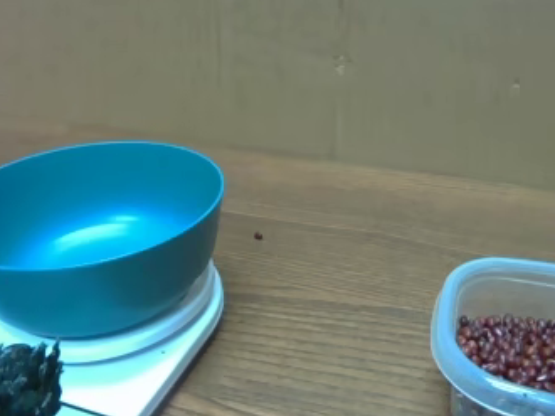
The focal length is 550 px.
What's the distance between the gripper's fingertips and the blue bowl at (74, 233), in centimetres? Answer in JSON.
=> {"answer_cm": 35.5}
How far is the white scale at (123, 369) from the end effector fingertips, in centimetres? Answer in JSON.
=> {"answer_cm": 25.8}
